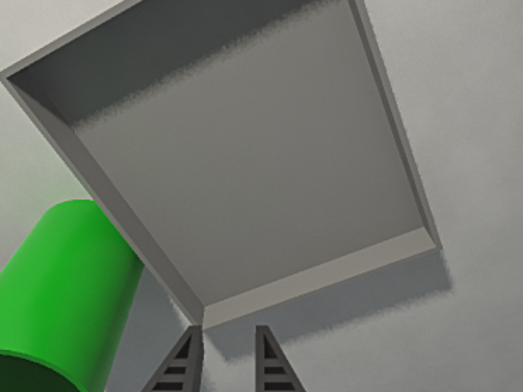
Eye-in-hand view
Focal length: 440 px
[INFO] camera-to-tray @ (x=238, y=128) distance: 24.4 cm
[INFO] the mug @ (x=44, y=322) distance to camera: 18.5 cm
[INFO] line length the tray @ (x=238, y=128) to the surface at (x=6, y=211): 15.6 cm
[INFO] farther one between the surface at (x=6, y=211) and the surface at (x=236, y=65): the surface at (x=6, y=211)
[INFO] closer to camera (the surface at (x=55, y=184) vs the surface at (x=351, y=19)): the surface at (x=351, y=19)
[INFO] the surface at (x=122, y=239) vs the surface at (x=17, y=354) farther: the surface at (x=122, y=239)
